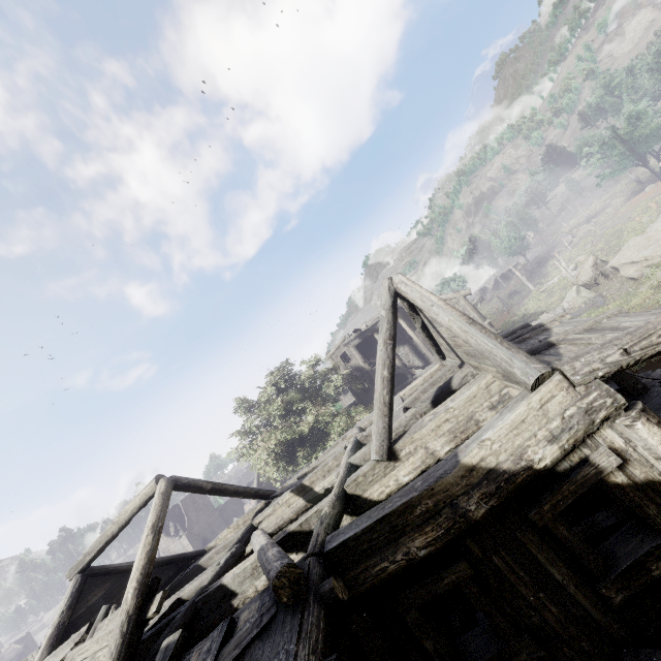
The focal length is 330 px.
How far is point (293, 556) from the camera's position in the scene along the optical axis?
293 inches

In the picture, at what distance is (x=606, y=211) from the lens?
5053cm

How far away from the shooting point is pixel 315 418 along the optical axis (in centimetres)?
2073

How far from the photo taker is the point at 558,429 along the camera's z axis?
439 cm

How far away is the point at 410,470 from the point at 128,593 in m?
6.77

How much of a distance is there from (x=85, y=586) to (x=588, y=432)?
48.9 ft

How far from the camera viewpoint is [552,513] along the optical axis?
14.1ft

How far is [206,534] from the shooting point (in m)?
46.1

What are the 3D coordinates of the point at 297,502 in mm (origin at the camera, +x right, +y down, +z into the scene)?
(-1139, 6020, 11570)

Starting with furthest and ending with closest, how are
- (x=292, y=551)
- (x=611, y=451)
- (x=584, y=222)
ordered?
1. (x=584, y=222)
2. (x=292, y=551)
3. (x=611, y=451)

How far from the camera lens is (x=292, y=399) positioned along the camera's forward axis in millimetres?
21438

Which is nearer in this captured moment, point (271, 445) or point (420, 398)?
point (420, 398)

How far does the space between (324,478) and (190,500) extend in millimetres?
45391

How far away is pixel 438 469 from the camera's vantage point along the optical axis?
4930mm

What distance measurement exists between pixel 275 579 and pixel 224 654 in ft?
4.47

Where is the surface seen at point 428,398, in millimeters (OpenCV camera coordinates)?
(2639, 1829, 8938)

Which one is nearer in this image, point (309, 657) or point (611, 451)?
point (309, 657)

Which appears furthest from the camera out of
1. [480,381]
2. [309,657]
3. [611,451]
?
[480,381]

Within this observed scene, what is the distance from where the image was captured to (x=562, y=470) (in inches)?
175

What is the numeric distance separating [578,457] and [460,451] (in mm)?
1483

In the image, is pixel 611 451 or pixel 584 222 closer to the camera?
pixel 611 451

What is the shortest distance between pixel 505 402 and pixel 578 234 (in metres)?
60.1

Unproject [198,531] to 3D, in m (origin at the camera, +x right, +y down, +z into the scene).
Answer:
(-18.17, 27.71, 45.59)
